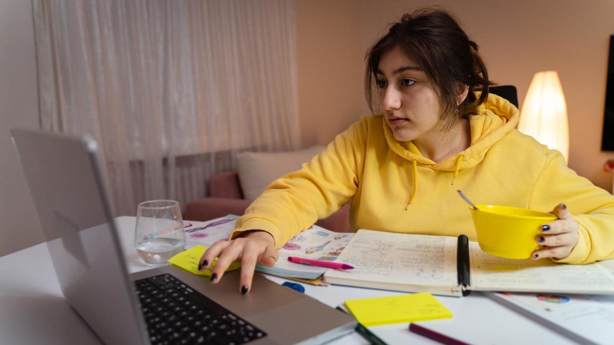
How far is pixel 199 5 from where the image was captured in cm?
261

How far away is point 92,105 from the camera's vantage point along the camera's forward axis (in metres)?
2.09

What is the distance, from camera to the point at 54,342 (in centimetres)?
64

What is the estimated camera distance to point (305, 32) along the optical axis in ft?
11.4

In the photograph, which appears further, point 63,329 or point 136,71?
point 136,71

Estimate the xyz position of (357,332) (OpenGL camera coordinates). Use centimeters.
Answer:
(7, -22, -65)

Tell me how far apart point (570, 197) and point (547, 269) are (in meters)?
0.31

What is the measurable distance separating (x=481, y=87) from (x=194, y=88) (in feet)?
5.68

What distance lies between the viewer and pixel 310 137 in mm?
3611

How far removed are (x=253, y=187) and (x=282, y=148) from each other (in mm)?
633

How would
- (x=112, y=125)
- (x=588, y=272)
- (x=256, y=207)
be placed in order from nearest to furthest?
(x=588, y=272) → (x=256, y=207) → (x=112, y=125)

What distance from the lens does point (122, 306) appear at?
20.0 inches

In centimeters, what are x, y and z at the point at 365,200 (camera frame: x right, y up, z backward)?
(15, -7, -124)

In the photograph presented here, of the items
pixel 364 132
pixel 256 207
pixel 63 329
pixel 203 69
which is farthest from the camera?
pixel 203 69

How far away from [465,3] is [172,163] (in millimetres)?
2336

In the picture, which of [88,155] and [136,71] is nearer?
[88,155]

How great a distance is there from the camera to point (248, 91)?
2.94m

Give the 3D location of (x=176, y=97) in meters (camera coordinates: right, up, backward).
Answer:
(-0.70, 0.40, -2.51)

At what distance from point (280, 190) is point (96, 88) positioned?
1.38 metres

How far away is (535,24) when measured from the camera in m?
3.08

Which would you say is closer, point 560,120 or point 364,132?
point 364,132

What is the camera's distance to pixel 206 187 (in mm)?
2760

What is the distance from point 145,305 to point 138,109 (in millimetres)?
1841
